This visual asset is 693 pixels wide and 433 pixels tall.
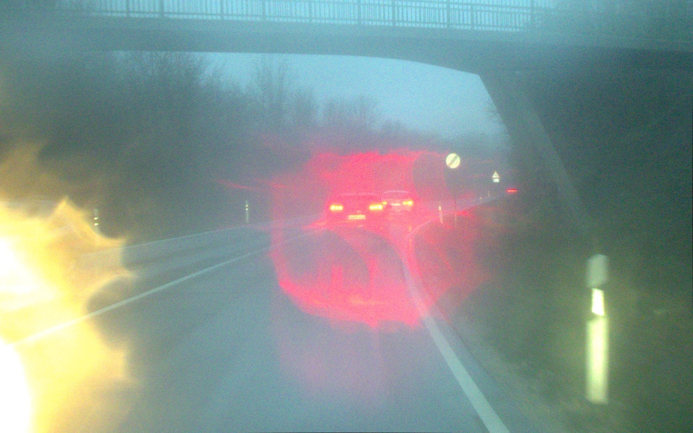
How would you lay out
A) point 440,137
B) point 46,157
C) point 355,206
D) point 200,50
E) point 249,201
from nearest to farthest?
point 200,50, point 355,206, point 440,137, point 46,157, point 249,201

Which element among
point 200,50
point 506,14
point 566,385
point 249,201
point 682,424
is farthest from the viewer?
point 249,201

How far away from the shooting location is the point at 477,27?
31.3 metres

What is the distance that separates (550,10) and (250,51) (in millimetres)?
8118

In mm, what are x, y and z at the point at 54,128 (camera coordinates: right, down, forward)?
(-12344, -3535, 52688)

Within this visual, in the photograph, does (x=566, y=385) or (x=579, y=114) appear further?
(x=579, y=114)

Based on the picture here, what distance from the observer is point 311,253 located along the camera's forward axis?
34.0m

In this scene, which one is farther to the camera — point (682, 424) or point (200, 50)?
point (200, 50)

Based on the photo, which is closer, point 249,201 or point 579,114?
point 579,114

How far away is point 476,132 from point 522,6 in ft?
50.4

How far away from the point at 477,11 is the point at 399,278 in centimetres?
752

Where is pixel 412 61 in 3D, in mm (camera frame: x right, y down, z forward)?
(1773, -3924, 32320)

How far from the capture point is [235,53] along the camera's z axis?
30390mm

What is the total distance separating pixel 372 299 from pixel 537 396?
24.5 metres

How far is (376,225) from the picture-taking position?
3401 centimetres

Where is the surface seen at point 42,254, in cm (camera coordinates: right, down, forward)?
(-401, 57, 1640)

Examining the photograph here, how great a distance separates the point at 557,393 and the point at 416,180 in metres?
37.8

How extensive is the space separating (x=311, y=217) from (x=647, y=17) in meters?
10.6

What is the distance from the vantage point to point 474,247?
156ft

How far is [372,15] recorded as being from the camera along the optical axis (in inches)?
1192

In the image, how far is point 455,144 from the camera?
1867 inches

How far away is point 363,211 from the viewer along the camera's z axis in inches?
1342

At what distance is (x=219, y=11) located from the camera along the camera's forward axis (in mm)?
28846
